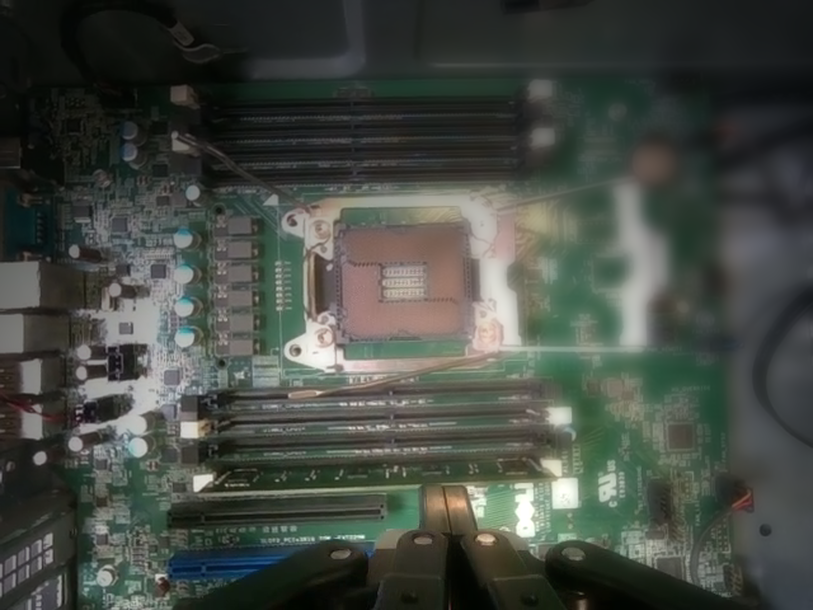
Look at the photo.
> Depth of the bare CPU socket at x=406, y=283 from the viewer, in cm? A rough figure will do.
About 22 cm
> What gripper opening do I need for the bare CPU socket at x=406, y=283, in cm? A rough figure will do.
About 6 cm
